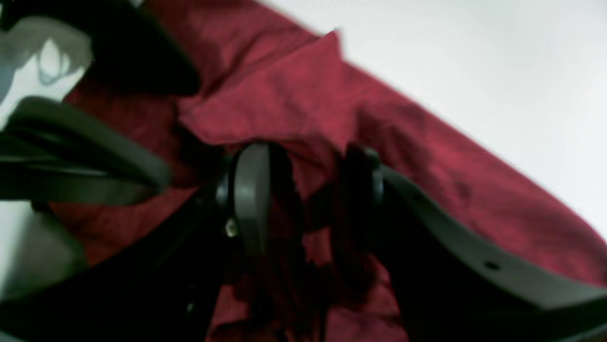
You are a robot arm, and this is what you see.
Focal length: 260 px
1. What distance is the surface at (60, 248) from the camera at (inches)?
6.8 in
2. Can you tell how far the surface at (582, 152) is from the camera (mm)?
147 mm
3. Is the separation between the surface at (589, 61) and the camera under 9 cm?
nope
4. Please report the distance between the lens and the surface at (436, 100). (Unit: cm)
15.4 cm
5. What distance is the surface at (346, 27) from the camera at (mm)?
160 mm
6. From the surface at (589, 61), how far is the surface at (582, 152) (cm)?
5.4 cm
